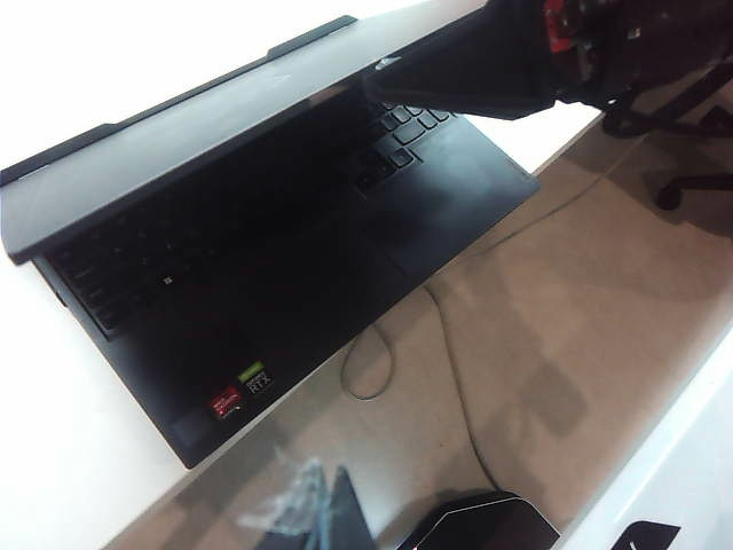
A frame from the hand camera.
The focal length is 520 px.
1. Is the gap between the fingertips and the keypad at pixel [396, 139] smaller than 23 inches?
Yep
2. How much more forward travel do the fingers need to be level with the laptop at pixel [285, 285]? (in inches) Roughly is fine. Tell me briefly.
Around 10 inches to go.
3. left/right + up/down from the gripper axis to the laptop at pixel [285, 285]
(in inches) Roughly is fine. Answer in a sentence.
Go 2 inches to the left and 4 inches down.
